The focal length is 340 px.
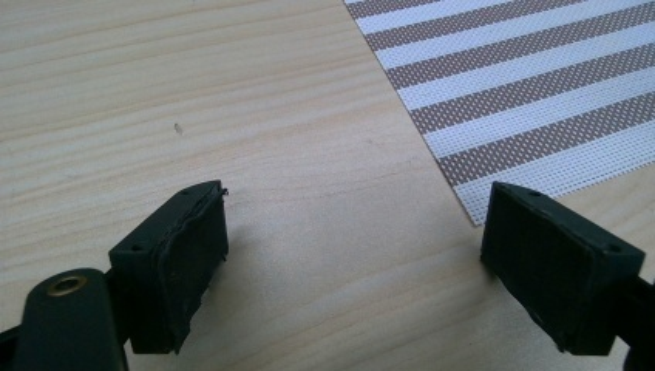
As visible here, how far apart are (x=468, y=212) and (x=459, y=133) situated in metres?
0.031

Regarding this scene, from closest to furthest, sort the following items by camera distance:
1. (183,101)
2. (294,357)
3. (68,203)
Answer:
(294,357), (68,203), (183,101)

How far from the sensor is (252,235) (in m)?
0.103

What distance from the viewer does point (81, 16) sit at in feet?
0.504

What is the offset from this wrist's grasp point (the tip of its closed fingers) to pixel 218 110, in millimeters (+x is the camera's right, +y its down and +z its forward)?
(-51, -36, 14)

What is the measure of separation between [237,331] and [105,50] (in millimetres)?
131

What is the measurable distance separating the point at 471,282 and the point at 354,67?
0.092m

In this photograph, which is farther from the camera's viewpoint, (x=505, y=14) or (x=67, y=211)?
(x=505, y=14)

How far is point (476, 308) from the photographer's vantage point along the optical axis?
0.093 metres

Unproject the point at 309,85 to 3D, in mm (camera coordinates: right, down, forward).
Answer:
(-7, -40, 133)

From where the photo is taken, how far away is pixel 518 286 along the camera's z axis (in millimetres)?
76

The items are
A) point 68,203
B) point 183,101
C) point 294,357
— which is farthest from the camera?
point 183,101

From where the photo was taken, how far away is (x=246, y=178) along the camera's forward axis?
0.113 metres

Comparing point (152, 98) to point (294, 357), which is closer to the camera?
point (294, 357)

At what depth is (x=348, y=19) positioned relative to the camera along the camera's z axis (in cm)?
15.3

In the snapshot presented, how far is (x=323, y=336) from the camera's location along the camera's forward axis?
3.54 inches

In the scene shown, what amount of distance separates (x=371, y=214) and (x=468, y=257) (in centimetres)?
3.2

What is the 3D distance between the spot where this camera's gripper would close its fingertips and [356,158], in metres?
0.017

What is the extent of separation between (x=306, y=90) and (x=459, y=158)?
0.206 ft

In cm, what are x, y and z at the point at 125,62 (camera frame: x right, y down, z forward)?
(-8.4, -5.2, 13.9)

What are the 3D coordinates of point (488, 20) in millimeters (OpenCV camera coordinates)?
(74, -76, 153)

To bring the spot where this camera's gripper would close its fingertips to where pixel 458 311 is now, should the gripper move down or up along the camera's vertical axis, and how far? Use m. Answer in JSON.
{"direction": "down", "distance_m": 0.028}

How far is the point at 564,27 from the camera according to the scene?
0.151 metres

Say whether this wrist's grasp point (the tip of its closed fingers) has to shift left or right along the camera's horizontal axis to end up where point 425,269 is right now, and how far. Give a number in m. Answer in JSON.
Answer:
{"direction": "right", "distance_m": 0.019}

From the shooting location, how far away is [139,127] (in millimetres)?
123

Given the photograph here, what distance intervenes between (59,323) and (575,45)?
19.5 cm

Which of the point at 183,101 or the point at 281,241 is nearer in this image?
the point at 281,241
